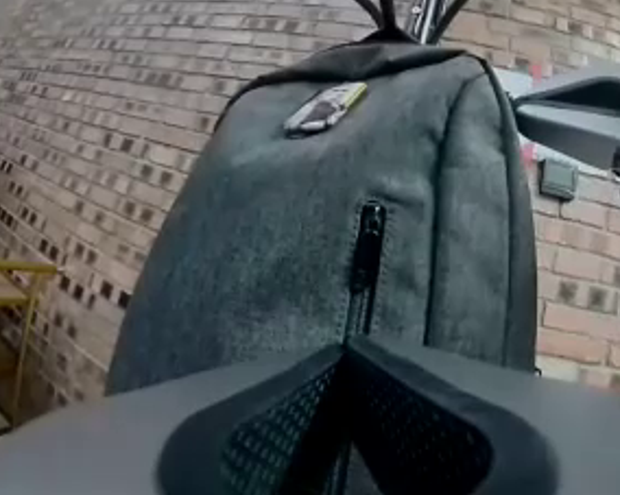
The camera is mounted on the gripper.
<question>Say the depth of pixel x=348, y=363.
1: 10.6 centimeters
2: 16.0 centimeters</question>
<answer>1: 10.6 centimeters</answer>
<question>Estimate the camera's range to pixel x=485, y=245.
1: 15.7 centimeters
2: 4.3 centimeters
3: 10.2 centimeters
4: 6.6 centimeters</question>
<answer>1: 15.7 centimeters</answer>
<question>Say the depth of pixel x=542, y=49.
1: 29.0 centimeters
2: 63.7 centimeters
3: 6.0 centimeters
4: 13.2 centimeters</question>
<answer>2: 63.7 centimeters</answer>
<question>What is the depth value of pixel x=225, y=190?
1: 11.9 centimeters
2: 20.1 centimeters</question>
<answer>2: 20.1 centimeters</answer>
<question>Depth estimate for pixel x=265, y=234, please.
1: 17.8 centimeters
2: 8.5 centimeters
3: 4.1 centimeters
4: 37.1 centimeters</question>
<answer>1: 17.8 centimeters</answer>
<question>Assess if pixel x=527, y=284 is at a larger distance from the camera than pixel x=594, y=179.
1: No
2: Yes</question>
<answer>1: No</answer>
